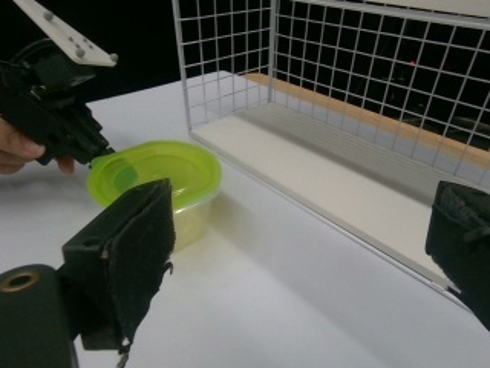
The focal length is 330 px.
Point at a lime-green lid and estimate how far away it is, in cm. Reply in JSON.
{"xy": [176, 160], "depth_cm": 33.2}
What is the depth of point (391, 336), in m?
0.230
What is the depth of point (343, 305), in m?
0.248
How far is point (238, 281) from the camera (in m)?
0.264
